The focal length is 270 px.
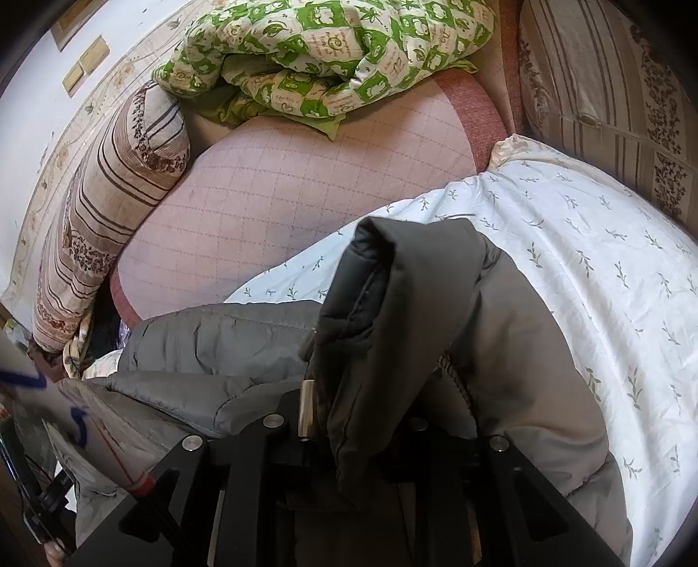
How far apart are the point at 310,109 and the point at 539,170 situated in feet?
0.994

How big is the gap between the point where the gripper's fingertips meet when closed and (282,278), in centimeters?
24.3

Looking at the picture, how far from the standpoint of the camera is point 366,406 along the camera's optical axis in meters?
0.073

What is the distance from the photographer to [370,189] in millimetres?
332

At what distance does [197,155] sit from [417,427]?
1.617 ft

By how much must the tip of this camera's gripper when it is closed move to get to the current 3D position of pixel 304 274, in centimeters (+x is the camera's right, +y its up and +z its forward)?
(-4.9, 6.9, 19.2)

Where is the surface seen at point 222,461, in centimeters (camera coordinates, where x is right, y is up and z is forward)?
(-3.7, -4.9, 6.6)

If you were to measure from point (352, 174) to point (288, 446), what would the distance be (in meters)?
0.324

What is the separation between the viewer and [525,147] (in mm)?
285

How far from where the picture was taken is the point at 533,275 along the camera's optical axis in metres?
0.180

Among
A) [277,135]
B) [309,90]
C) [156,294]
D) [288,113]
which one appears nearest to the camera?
[309,90]

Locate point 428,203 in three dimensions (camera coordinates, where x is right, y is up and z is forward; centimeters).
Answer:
(10.5, 12.3, 30.9)

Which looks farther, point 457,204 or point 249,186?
point 249,186

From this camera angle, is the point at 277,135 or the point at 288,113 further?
the point at 277,135

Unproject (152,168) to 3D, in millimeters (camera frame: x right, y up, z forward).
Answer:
(-283, 196, 283)

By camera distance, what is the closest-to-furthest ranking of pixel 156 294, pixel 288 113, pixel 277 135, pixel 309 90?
pixel 309 90 < pixel 288 113 < pixel 277 135 < pixel 156 294

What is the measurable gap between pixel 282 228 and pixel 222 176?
0.398 feet

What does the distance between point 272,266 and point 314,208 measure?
0.104 meters

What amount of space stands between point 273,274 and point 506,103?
464 mm

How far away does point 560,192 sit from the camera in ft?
0.711

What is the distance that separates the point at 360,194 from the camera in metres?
0.334

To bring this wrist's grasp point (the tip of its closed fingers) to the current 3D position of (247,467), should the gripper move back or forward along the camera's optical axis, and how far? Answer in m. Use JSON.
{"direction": "back", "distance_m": 0.070}

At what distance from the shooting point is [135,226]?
0.347 meters

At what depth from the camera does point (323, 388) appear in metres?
0.086

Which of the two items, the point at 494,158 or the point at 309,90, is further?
the point at 494,158

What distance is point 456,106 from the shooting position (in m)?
0.284

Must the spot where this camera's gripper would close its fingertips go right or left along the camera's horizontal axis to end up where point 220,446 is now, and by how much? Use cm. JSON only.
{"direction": "left", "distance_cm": 4.2}
